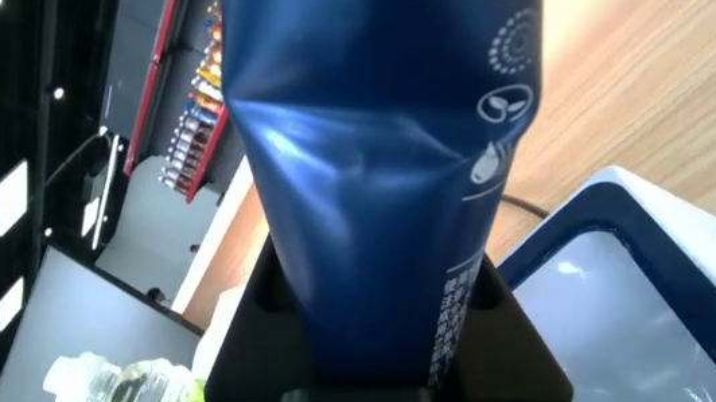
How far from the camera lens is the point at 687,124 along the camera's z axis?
229mm

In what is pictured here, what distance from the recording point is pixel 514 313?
3.20 inches

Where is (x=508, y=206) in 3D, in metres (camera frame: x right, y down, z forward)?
(0.111, 0.004, 0.336)

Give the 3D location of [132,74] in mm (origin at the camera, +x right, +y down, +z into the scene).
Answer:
(-1188, -668, 2260)

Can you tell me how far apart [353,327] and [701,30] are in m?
0.281

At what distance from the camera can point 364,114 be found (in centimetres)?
4.8

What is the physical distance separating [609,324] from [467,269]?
0.323 ft

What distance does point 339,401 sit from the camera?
6.5 centimetres

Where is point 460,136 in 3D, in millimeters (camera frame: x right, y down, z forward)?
(11, -7, 50)

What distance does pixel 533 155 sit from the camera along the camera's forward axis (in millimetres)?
334

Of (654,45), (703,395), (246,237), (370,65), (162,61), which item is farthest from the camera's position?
(162,61)

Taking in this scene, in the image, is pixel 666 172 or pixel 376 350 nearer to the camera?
pixel 376 350

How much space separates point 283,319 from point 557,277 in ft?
0.378

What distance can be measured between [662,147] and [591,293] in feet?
0.444

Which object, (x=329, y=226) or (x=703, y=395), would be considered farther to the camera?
(x=703, y=395)

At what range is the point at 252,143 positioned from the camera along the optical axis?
53 millimetres

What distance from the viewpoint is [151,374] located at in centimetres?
32.5

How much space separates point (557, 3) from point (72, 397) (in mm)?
506

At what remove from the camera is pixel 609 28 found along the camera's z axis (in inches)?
12.49

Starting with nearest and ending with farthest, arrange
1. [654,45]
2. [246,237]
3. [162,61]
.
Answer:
[654,45]
[246,237]
[162,61]

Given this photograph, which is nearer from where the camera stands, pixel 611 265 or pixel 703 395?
pixel 703 395

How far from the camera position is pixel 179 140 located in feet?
7.148

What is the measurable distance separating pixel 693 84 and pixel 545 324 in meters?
0.168
